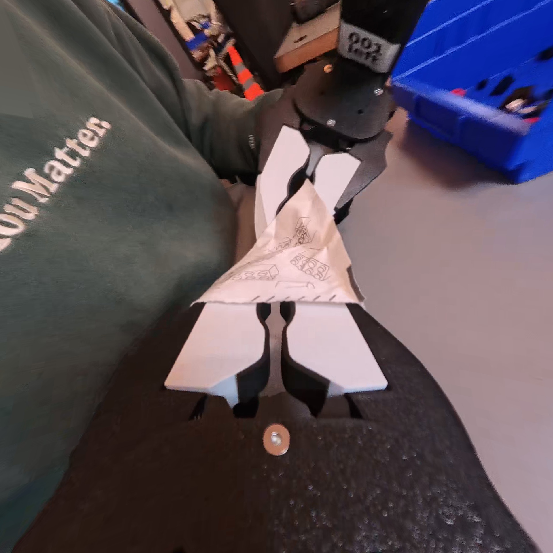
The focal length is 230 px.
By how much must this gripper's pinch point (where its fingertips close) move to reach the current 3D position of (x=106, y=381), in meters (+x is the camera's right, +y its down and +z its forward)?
(-0.114, 0.079, 0.012)

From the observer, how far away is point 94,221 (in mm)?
165

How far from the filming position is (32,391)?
0.13 meters

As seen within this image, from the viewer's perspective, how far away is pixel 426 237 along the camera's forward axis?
20.2 cm

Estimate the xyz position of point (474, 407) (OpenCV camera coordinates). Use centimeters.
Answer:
(11.1, 7.3, 13.0)

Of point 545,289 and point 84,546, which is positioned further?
point 545,289

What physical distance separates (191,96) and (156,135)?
0.10 meters

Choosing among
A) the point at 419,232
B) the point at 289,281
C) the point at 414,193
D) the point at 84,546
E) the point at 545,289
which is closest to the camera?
the point at 84,546

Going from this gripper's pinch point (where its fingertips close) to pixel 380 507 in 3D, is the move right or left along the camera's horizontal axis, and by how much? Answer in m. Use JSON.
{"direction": "right", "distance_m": 0.018}

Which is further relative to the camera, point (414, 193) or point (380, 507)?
point (414, 193)

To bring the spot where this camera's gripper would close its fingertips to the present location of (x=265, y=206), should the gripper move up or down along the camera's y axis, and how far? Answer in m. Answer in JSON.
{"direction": "up", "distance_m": 0.041}

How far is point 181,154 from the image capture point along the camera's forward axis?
0.859ft

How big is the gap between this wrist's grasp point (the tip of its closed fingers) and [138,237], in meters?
0.12

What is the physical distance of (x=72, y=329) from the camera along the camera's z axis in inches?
5.67

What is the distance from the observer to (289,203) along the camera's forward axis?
0.14 meters

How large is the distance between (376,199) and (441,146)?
0.330 ft

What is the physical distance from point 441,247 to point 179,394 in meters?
0.21

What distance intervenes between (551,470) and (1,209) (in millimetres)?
311

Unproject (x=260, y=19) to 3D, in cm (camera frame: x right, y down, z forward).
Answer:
(-5.8, -94.0, 84.8)

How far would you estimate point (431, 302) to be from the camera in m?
0.17

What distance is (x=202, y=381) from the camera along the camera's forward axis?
65mm

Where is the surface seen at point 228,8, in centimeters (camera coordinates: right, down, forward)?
(-16.1, -89.7, 77.8)

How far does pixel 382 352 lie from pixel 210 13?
590.2cm

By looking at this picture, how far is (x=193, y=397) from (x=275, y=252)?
0.248ft

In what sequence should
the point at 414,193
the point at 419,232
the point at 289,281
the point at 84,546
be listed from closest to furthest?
the point at 84,546, the point at 289,281, the point at 419,232, the point at 414,193

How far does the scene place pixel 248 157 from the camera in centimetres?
33.4

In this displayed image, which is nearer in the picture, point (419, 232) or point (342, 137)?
point (342, 137)
